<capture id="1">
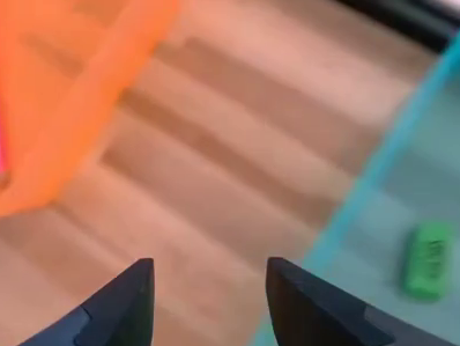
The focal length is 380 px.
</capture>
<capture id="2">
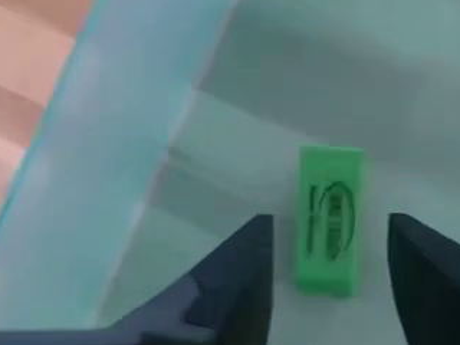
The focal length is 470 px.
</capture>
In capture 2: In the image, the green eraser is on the right.
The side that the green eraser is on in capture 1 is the right.
